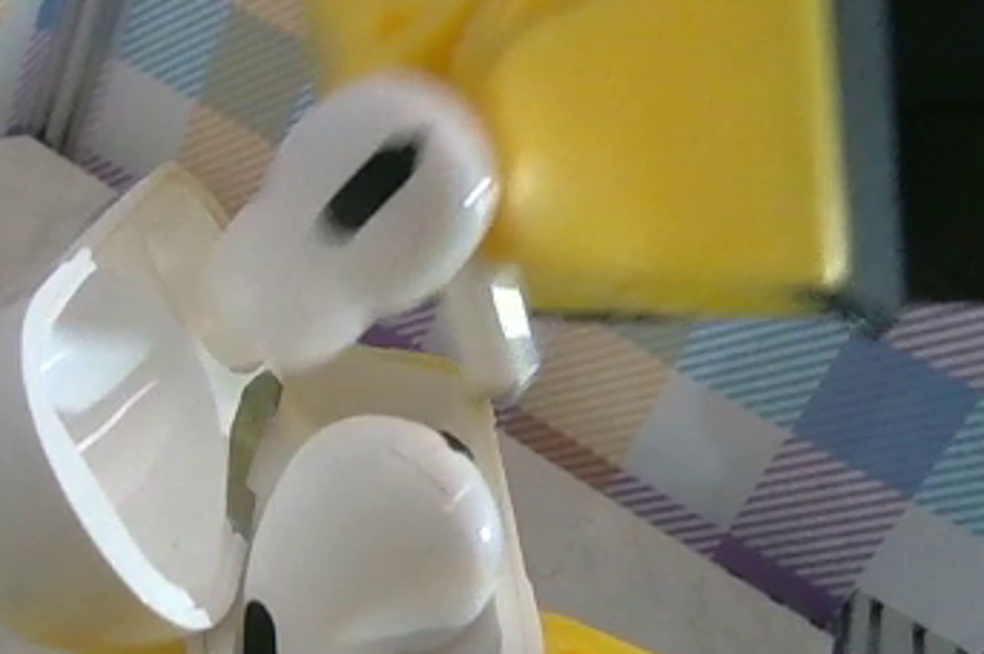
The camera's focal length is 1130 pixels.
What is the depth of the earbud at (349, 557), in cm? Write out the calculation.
True size ≈ 1.4 cm
Edges: (257, 534), (491, 593)
Apparent size = sqrt((491 - 257)^2 + (593 - 534)^2) = 241 px
Depth = focal length * true size / apparent size = 1130 * 1.4 / 241 = 6.6 cm
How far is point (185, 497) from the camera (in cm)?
6.8
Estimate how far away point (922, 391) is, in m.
0.733
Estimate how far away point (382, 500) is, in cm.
6.4
